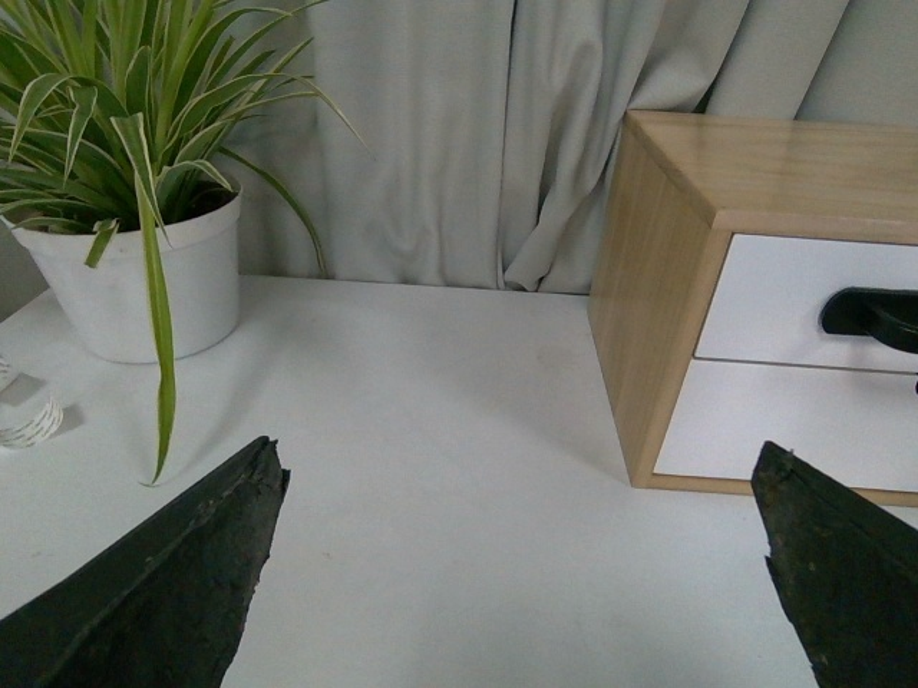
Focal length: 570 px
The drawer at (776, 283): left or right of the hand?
Right.
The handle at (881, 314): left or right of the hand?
Right.
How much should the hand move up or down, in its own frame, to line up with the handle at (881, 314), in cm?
Down: 6.6 centimeters.
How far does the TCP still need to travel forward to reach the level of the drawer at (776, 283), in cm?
20.8 centimeters.
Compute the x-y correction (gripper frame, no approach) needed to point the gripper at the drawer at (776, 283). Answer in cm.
Right: 16.3 centimeters and down: 5.5 centimeters.
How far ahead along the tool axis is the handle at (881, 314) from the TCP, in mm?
190 millimeters.
